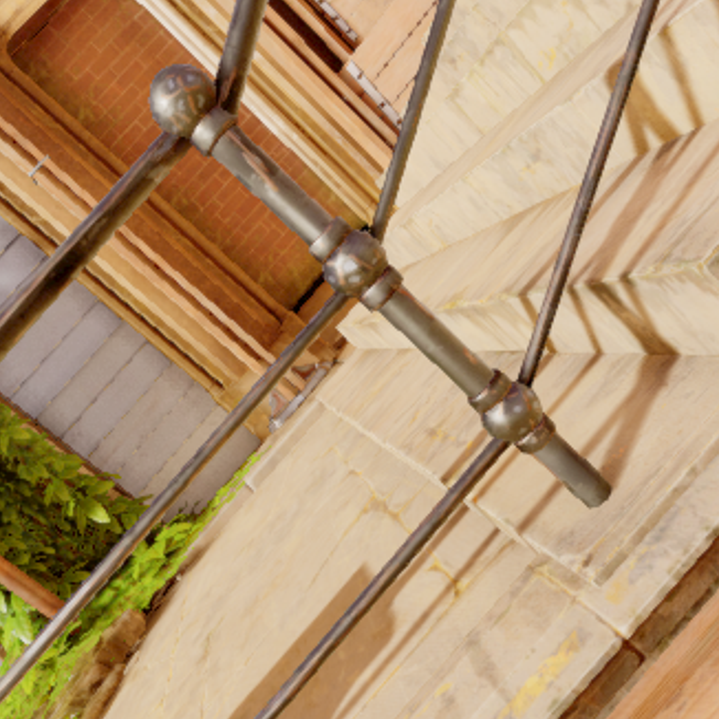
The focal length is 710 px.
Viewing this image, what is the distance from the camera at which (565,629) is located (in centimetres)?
109

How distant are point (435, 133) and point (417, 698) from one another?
3.18m

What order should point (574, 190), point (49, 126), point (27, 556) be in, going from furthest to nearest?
1. point (49, 126)
2. point (27, 556)
3. point (574, 190)

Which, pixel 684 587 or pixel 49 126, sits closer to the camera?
pixel 684 587

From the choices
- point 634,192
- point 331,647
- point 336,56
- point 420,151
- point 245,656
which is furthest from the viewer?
point 336,56

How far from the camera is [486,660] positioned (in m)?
1.18

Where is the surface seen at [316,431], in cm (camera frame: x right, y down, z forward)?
(-31, 54, 500)

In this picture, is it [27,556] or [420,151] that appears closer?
[420,151]

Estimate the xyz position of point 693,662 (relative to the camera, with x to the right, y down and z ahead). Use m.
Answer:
(0.46, 0.42, 0.93)

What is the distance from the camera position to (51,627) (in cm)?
107

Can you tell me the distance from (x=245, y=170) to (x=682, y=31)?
0.95 metres

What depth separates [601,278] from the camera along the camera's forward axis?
1.42 m

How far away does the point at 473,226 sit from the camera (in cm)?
310

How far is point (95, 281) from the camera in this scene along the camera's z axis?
6.29 metres

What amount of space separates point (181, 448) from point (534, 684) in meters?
5.73

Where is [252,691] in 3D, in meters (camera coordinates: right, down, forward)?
(-0.37, 1.15, 2.30)

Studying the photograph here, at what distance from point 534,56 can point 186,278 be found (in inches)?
164

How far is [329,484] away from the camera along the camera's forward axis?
3.56 meters

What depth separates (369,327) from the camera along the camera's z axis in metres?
4.04

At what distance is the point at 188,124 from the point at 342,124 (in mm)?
5808

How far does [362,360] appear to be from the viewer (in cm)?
462

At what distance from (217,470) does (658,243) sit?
5.66 meters

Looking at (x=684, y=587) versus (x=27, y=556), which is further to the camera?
(x=27, y=556)
